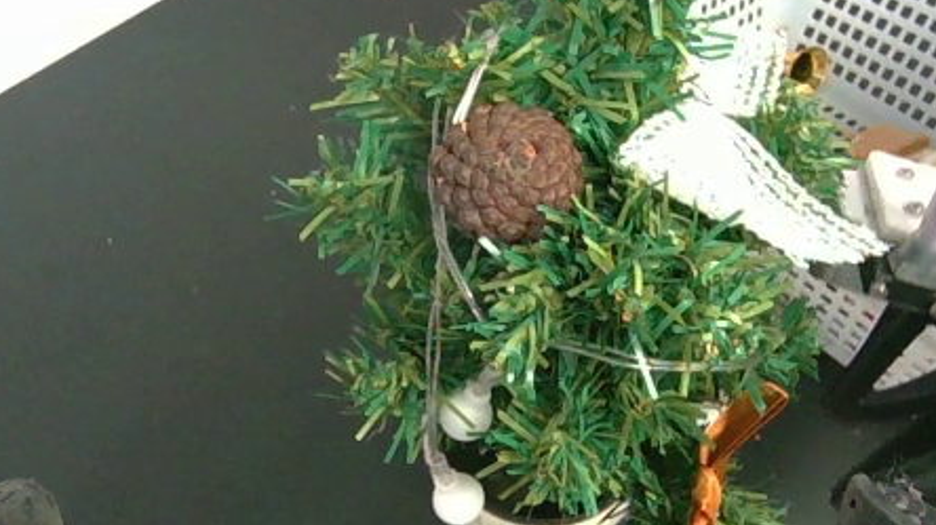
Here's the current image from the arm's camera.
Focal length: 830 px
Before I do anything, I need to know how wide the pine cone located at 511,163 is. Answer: The pine cone located at 511,163: about 0.037 meters.
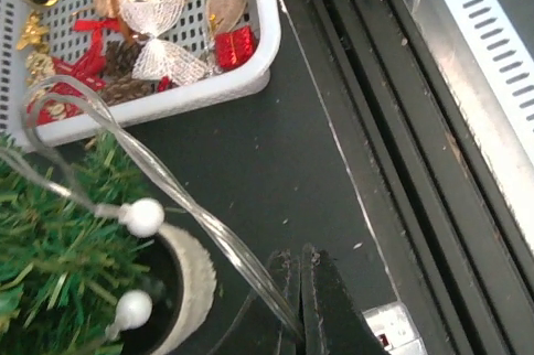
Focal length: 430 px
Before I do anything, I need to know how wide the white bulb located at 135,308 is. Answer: The white bulb located at 135,308: about 0.016 meters.
